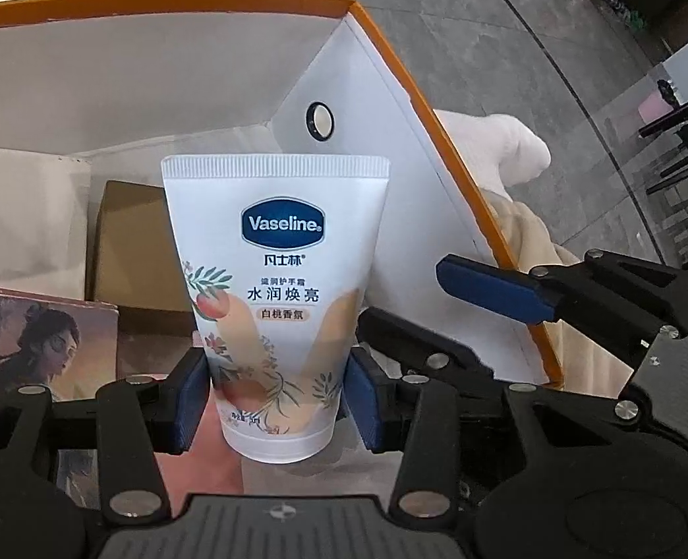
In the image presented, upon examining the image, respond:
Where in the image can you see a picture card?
[43,351]

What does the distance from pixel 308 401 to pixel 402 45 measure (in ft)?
4.140

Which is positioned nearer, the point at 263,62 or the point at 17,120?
the point at 17,120

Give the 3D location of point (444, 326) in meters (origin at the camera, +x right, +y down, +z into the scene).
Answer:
(0.052, 0.024, 0.251)

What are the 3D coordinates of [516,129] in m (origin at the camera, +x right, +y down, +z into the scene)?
(0.171, -0.141, 0.444)

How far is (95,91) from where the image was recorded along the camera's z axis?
0.623 feet

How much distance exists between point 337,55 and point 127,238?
146mm

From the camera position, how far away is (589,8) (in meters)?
2.793

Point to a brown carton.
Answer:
(132, 252)

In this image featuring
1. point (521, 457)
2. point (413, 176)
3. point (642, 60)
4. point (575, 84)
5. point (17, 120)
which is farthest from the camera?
point (642, 60)

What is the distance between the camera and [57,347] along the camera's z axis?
156mm

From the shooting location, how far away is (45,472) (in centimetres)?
6.9

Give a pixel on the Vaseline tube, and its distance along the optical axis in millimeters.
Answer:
[277, 291], 127 millimeters

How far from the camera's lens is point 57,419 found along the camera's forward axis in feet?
0.280

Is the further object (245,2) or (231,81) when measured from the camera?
(231,81)

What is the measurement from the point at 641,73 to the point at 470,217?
3.664m

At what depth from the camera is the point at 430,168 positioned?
9.00 inches

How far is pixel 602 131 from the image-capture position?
1831 millimetres

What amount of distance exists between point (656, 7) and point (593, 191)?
3455mm

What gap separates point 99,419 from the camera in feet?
0.271
